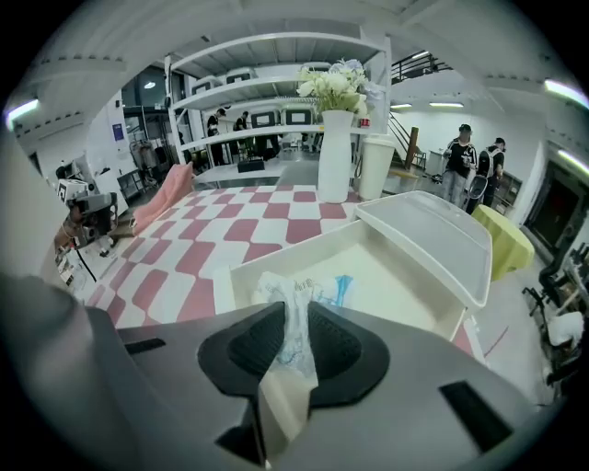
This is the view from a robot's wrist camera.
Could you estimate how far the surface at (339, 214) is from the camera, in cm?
About 34.4 cm

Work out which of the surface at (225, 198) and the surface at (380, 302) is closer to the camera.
The surface at (380, 302)

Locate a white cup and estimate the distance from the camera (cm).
(376, 166), 32.1 cm

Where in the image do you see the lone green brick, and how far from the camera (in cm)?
I'd need a view that shows the lone green brick, and this one doesn't.

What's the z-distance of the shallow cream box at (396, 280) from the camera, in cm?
About 16.1 cm

